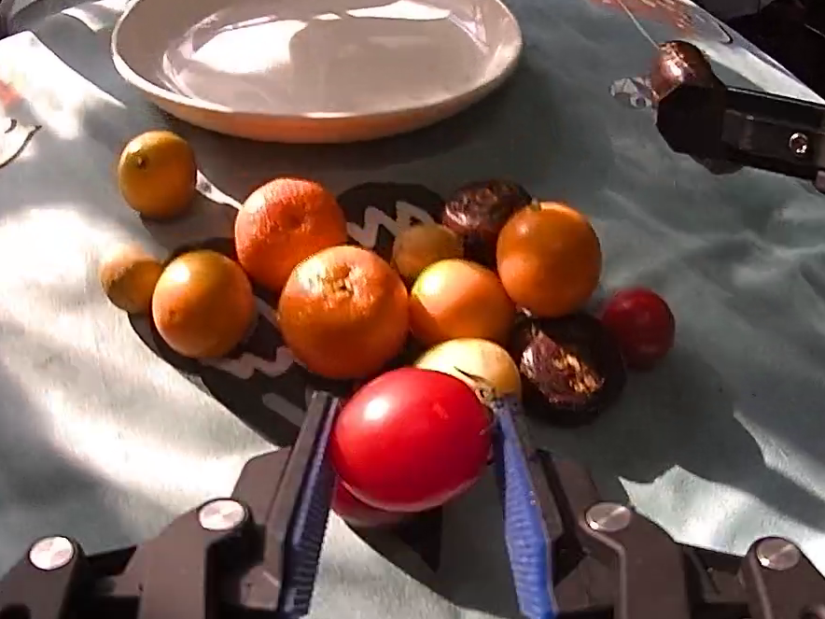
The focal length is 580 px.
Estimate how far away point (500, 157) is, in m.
0.301
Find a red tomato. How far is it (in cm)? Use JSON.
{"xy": [410, 436], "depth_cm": 10.2}
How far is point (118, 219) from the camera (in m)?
0.243
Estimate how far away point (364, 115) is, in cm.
25.2
